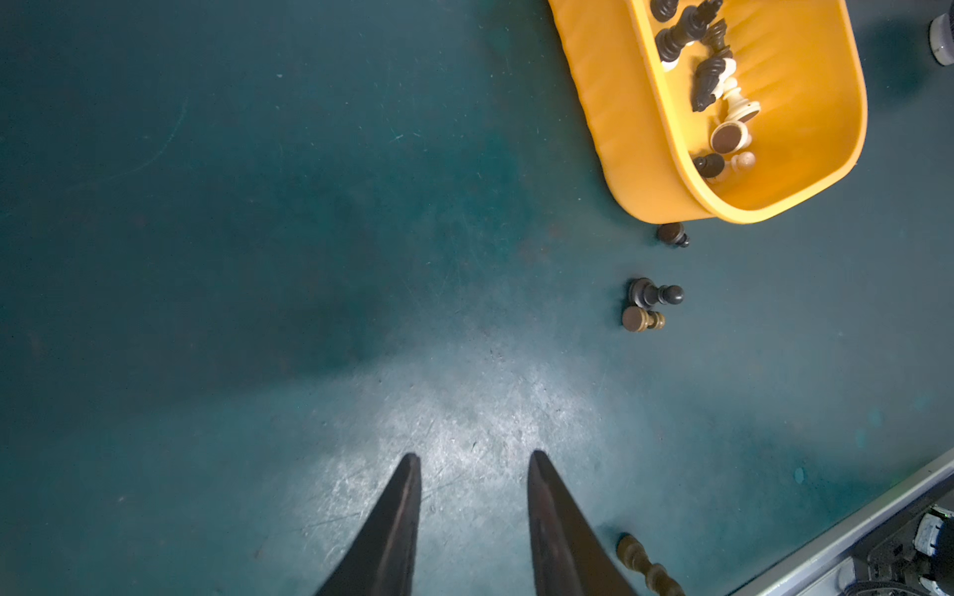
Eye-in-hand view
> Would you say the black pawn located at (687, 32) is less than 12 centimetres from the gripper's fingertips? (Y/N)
N
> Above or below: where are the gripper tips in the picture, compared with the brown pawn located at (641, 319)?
below
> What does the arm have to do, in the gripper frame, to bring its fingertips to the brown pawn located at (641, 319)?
10.5 centimetres right; 2.2 centimetres down; 11.7 centimetres forward
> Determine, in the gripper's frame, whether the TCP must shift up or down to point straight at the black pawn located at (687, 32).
up
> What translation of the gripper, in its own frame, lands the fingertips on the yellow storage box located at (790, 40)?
21.0 centimetres right; 12.7 centimetres up; 20.4 centimetres forward
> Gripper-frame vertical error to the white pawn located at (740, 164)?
5.7 centimetres up
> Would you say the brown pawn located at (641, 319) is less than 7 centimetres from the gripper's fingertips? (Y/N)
N
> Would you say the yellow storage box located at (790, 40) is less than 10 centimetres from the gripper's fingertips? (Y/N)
N
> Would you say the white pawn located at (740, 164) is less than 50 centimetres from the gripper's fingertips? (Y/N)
Y
